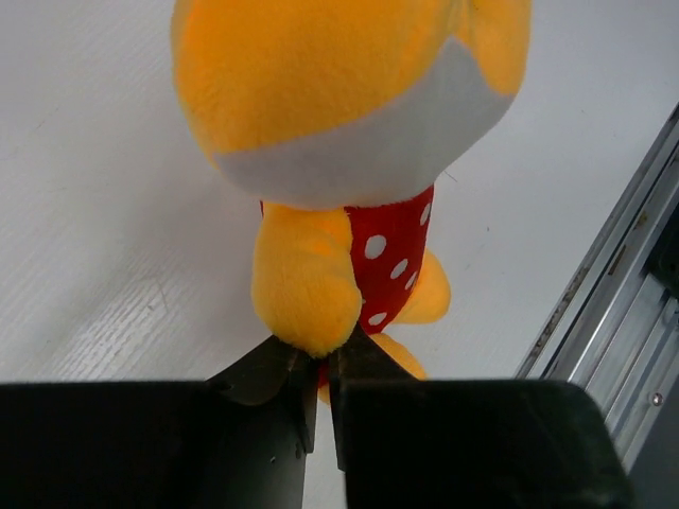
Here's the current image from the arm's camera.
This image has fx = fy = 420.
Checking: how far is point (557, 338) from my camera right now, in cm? The camera is 29.8 cm from point (557, 338).
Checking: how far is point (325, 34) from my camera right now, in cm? The camera is 7.2 cm from point (325, 34).
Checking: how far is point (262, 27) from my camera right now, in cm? The camera is 7.3 cm from point (262, 27).
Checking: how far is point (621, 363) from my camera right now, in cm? The camera is 31.3 cm from point (621, 363).
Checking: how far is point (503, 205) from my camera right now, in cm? The camera is 28.6 cm from point (503, 205).
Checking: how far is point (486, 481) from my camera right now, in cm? The camera is 2.9 cm from point (486, 481).
